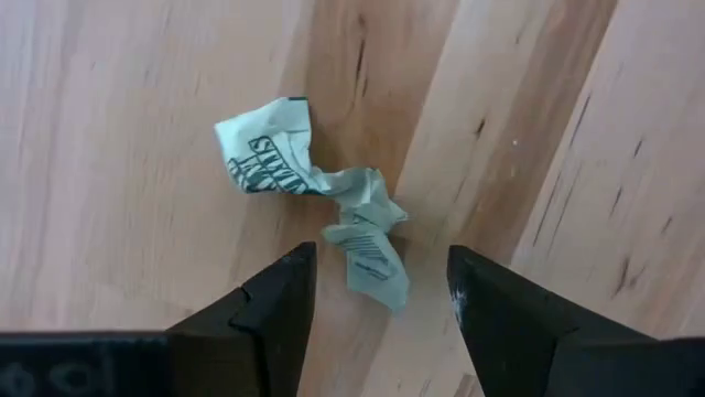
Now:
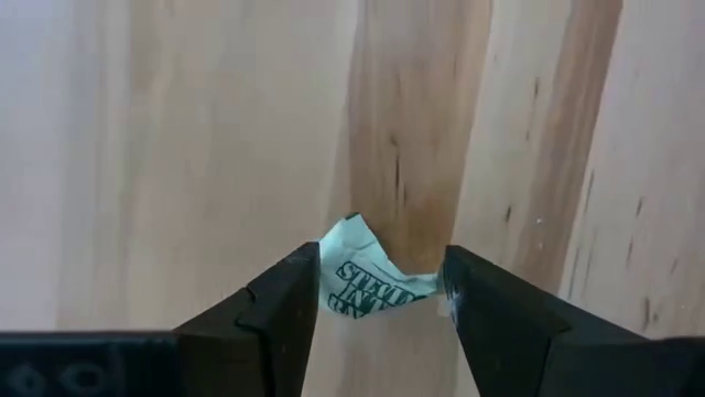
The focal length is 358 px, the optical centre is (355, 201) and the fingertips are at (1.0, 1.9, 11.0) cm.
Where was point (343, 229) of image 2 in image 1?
[278, 108]
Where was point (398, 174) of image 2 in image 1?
[360, 60]
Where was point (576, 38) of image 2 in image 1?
out of view
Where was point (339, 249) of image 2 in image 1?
[262, 123]
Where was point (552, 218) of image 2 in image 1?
[532, 141]
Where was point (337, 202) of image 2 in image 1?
[289, 78]
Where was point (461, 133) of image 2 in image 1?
[440, 25]
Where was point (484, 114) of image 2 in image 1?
[470, 7]
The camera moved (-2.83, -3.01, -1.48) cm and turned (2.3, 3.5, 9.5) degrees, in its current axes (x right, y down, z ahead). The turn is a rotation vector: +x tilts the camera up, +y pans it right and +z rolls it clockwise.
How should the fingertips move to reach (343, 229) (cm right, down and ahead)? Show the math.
Same point in image 1: (278, 108)
Lens distortion: small
Without the rotation = (278, 108) rotated by (-2.3, -3.5, -9.5) degrees = (242, 138)
Shift in x = 242 - 343 = -101 px
Pixels from centre = 242 - 355 = -113 px
Depth = (focal length * move right - pixels from centre * move ahead) / shift = (358 * (-2.83) - (-113) * (-1.48)) / (-101) = (-1013.14 - 167.24) / (-101) = -1180.38 / (-101) = 11.7 cm
Right of the camera = (x - centre x) * depth / focal length = (343 - 355) * 11.7 / 358 = -0.4 cm
Down from the camera = (y - centre y) * depth / focal length = (229 - 201) * 11.7 / 358 = 0.9 cm
Offset = (right, down, depth) - fingertips = (-0.4, 0.9, 11.7) - (1.0, 1.9, 11.0) = (-1.4, -1.0, 0.7) cm
Between the fingers? maybe
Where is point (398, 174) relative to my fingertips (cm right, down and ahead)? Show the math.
Same point in image 1: (360, 60)
Lens distortion: small
Without the rotation = (360, 60) rotated by (-2.3, -3.5, -9.5) degrees = (316, 79)
Shift in y = 79 - 174 = -95 px
Pixels from centre = 79 - 201 = -122 px
Depth = (focal length * move down - pixels from centre * move ahead) / shift = (358 * (-3.01) - (-122) * (-1.48)) / (-95) = (-1077.58 - 180.56) / (-95) = -1258.14 / (-95) = 13.2 cm
Right of the camera = (x - centre x) * depth / focal length = (398 - 355) * 13.2 / 358 = 1.6 cm
Down from the camera = (y - centre y) * depth / focal length = (174 - 201) * 13.2 / 358 = -1.0 cm
Offset = (right, down, depth) - fingertips = (1.6, -1.0, 13.2) - (1.0, 1.9, 11.0) = (0.6, -2.9, 2.2) cm
Between the fingers? no
